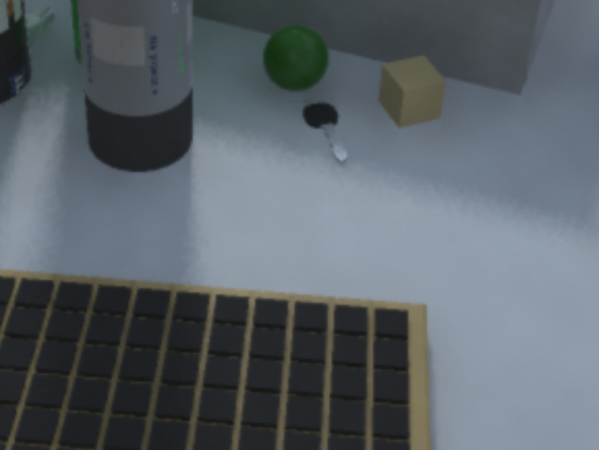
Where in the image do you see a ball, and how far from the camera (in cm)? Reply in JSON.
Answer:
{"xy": [295, 59], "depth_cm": 70.7}

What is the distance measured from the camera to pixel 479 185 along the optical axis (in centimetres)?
68.2

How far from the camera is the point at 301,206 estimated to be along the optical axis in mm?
662

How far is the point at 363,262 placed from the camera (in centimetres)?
63.4

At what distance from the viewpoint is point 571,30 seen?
2.621 ft
